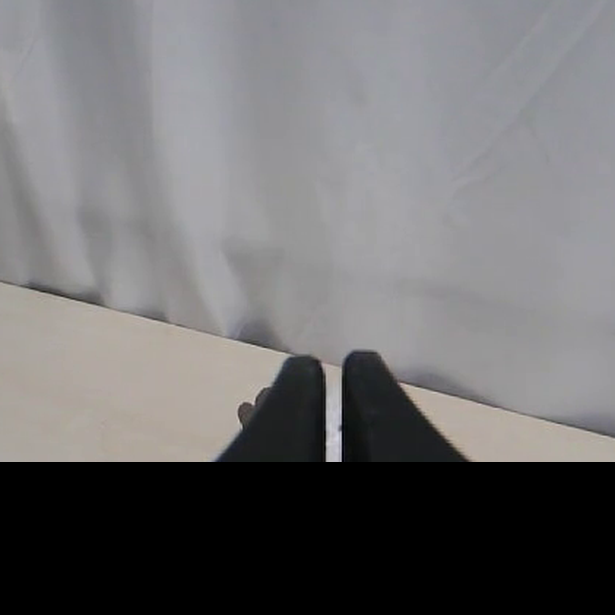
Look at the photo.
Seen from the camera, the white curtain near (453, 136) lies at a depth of 59.2 centimeters.
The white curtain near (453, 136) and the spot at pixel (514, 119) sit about 5.1 centimeters from each other.
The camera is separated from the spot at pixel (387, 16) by 56.0 centimeters.
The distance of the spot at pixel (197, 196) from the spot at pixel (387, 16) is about 27.0 centimeters.
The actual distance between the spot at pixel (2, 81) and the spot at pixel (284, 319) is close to 37.5 centimeters.
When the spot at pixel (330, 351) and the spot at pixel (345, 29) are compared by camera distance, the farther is the spot at pixel (330, 351).
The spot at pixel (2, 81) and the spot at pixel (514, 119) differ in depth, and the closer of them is the spot at pixel (514, 119).
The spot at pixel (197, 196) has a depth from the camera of 72.1 centimeters.
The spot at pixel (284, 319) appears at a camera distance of 76.6 centimeters.
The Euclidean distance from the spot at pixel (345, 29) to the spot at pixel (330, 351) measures 34.4 centimeters.
